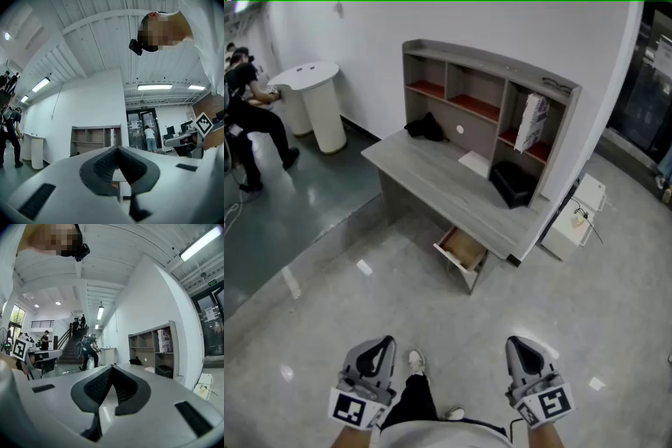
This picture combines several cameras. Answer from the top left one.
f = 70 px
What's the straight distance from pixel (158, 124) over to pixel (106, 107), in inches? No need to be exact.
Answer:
about 133in
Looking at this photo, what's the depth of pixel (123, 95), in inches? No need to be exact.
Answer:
about 51in
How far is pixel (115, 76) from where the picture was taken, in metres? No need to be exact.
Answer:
about 1.56m
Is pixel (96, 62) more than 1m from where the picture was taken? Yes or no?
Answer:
yes
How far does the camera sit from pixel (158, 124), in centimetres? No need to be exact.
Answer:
about 316cm
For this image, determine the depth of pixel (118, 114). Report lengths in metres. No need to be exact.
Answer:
about 1.17m
